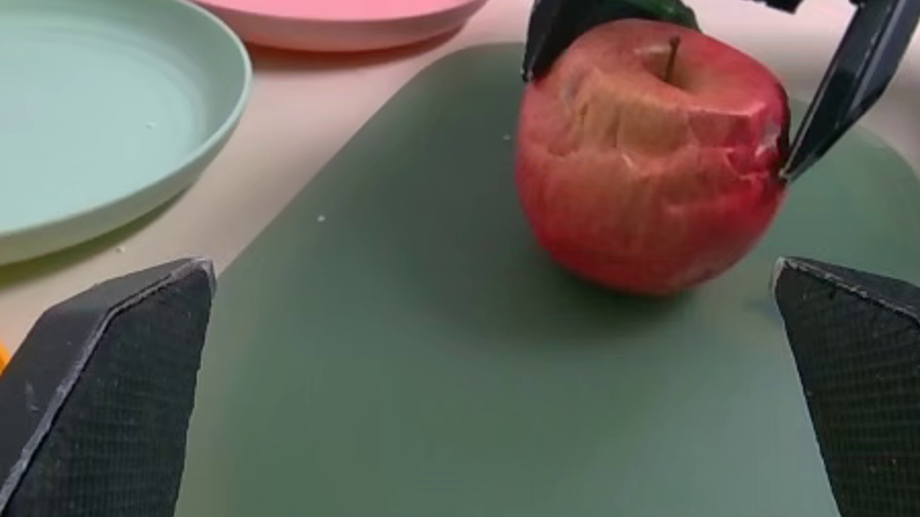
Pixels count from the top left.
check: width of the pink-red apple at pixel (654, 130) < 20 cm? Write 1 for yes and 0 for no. 1
